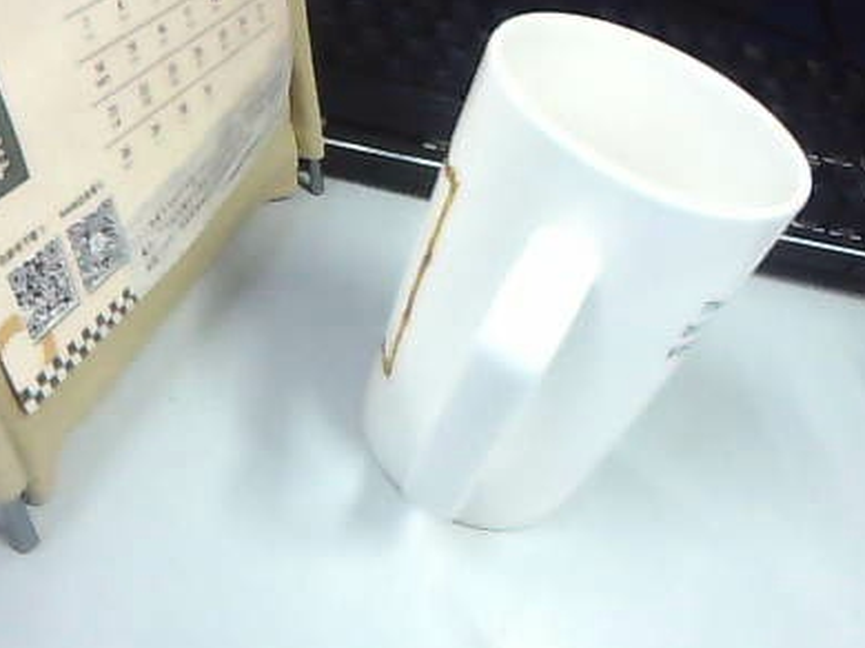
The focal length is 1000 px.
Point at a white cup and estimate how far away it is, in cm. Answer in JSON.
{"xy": [617, 187], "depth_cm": 19.6}
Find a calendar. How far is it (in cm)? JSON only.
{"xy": [78, 14], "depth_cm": 23.1}
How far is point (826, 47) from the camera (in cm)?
54.3
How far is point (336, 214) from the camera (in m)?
0.38
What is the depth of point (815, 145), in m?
0.47
